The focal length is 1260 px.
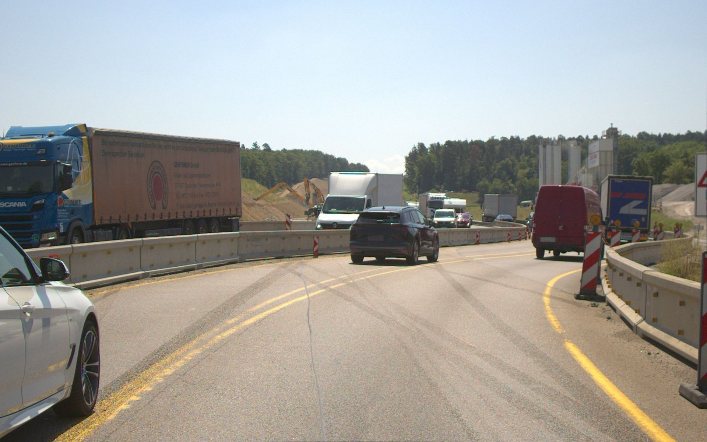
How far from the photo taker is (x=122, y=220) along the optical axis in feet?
127

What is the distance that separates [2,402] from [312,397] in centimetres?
397

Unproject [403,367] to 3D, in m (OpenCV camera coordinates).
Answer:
(0.50, 1.45, 12.21)

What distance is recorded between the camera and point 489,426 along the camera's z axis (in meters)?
8.97

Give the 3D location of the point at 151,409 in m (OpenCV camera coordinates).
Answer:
(-1.51, 1.45, 9.56)

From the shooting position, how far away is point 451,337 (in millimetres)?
15114

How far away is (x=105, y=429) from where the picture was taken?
28.6 ft

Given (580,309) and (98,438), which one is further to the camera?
(580,309)

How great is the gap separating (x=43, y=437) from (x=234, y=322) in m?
8.90

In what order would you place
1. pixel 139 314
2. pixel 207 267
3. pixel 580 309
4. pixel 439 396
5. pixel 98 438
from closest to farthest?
pixel 98 438
pixel 439 396
pixel 139 314
pixel 580 309
pixel 207 267

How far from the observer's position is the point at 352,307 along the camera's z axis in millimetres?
19073

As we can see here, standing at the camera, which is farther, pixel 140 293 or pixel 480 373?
pixel 140 293

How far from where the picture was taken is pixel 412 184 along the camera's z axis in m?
56.7

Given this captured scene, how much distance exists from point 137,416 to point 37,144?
2808cm

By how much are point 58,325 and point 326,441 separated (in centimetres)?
189

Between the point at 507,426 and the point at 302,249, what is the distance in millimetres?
28801

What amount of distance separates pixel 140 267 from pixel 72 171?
14071 mm

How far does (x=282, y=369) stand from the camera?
11.8 meters

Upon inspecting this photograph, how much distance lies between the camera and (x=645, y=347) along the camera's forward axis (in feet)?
47.2

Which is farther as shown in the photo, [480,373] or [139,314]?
[139,314]

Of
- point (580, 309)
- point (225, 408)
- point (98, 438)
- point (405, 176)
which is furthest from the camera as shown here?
point (405, 176)

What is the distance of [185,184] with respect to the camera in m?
43.8

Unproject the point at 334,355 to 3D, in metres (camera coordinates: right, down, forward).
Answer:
(-0.17, 1.42, 12.93)
